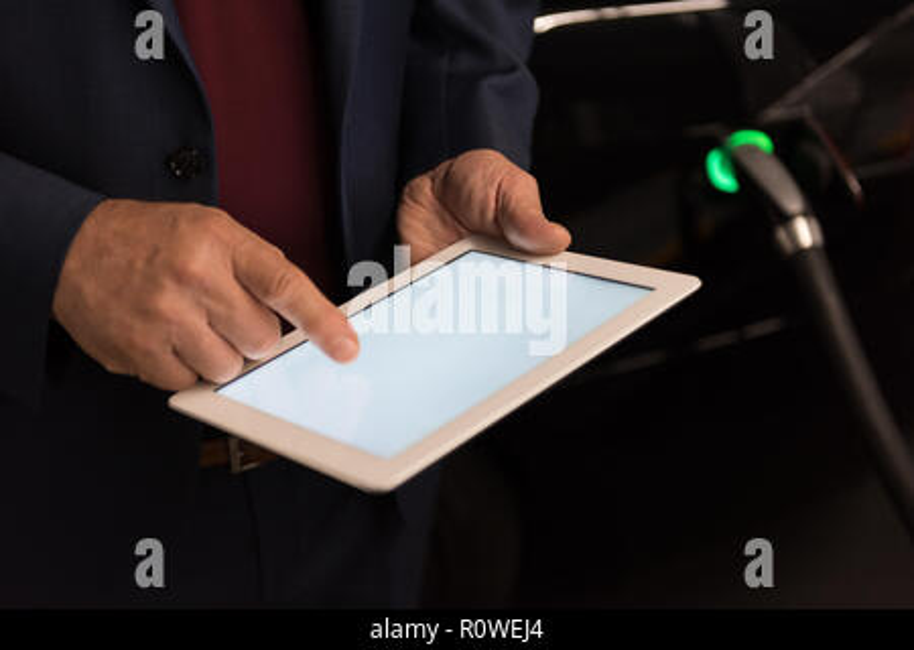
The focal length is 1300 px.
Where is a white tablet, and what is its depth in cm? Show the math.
Pixel: (433, 360)
Endpoints: (193, 417), (697, 279)
Size in pixels = √((697 − 193)² + (417 − 279)²) = 523 px
Physical size ≈ 22.7 cm
Distance from the camera = focal length × physical size / size in pixels = 1300 × 22.7 / 523 = 56.4 cm
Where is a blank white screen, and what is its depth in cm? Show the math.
Pixel: (429, 358)
Endpoints: (242, 403), (648, 289)
Size in pixels = √((648 − 242)² + (403 − 289)²) = 422 px
Physical size ≈ 18.1 cm
Distance from the camera = focal length × physical size / size in pixels = 1300 × 18.1 / 422 = 55.8 cm
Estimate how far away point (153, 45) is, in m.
0.562
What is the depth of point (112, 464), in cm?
65.0
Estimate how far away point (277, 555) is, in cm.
71.4
